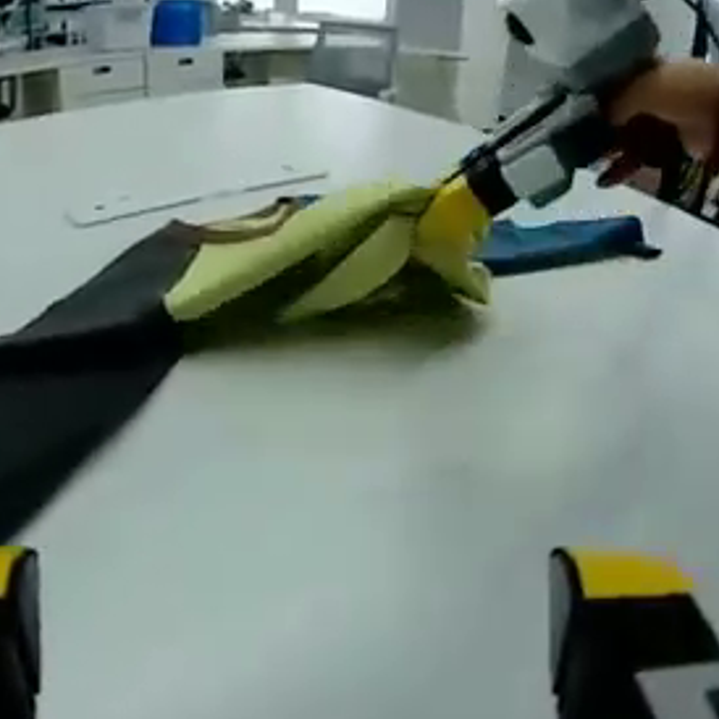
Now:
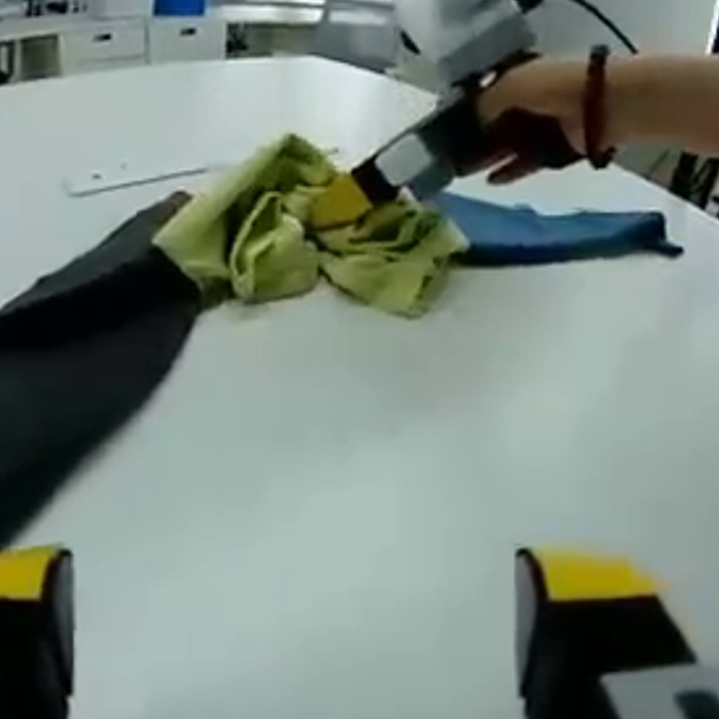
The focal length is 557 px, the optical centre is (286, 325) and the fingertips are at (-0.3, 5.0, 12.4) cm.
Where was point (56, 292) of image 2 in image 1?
[67, 317]
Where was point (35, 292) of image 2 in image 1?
[48, 317]
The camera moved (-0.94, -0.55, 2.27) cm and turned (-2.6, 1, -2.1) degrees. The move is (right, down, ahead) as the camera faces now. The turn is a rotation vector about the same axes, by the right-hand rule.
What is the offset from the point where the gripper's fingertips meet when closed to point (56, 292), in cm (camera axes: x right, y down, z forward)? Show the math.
Same point in image 1: (67, 317)
Lens distortion: too large to triangulate
Depth by eye ≈ 28.0 cm
Right of the camera ≈ -12.4 cm
Down from the camera ≈ -1.7 cm
From the fingertips = (right, down, depth) - fingertips = (-12.4, -1.7, 28.0) - (-0.3, 5.0, 12.4) = (-12.1, -6.7, 15.6) cm
Would closing now pinch that exact spot? no
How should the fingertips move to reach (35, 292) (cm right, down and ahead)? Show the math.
Same point in image 1: (48, 317)
Lens distortion: too large to triangulate
Depth by eye ≈ 30.4 cm
Right of the camera ≈ -14.8 cm
Down from the camera ≈ -1.9 cm
From the fingertips = (right, down, depth) - fingertips = (-14.8, -1.9, 30.4) - (-0.3, 5.0, 12.4) = (-14.5, -6.9, 18.0) cm
Would closing now pinch that exact spot? no
